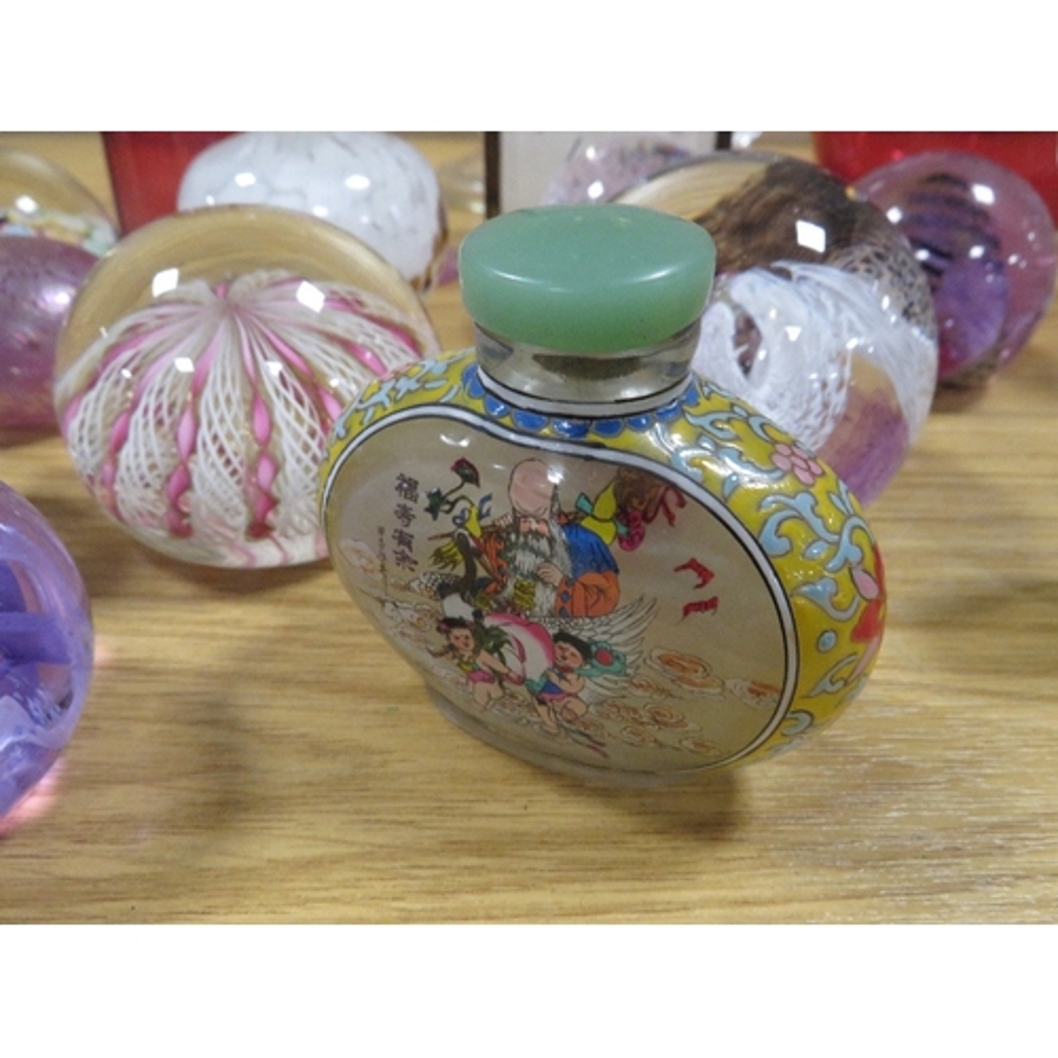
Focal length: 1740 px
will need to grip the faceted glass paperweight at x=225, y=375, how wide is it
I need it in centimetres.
about 6.1 centimetres
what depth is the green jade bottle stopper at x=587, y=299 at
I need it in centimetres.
about 22.6 centimetres
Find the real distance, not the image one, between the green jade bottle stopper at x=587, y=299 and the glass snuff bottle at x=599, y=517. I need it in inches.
about 1.2 inches
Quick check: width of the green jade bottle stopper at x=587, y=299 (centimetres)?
about 3.3 centimetres
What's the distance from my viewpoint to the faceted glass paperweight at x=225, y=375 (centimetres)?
about 29.1 centimetres
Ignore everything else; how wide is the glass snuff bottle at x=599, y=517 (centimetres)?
about 8.2 centimetres
